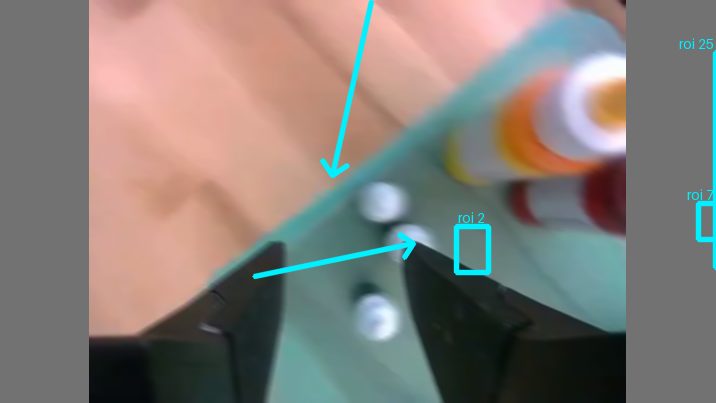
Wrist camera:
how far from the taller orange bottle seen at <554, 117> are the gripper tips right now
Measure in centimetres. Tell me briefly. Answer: Measured from the fingertips, the taller orange bottle seen at <554, 117> is 7.4 cm away.
